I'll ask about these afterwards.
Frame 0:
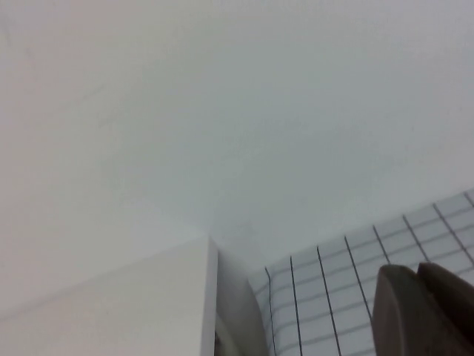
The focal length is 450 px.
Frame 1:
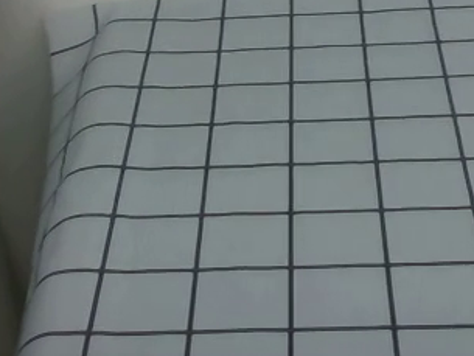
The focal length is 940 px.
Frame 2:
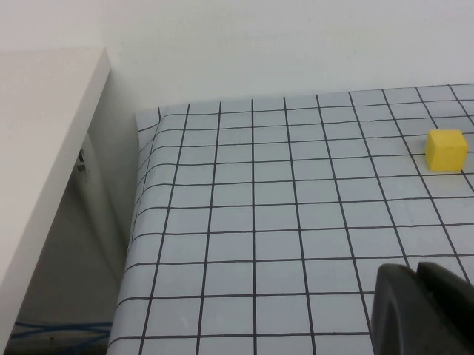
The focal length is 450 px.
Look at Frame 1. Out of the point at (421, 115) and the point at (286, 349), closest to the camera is the point at (286, 349).
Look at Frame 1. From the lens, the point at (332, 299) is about 49.4 cm away.
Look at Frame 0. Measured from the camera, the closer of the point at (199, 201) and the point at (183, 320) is the point at (183, 320).
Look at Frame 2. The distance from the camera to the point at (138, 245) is 51.1 cm.
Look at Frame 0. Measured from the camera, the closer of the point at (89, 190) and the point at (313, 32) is the point at (313, 32).
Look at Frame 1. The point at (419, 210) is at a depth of 54.0 cm.
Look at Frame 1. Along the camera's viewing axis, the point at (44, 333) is 49.2 cm out.
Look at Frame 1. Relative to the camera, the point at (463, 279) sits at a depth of 49.7 cm.
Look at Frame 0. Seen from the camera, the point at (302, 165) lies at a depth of 74.5 cm.
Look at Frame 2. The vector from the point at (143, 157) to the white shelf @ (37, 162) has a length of 21.8 cm.
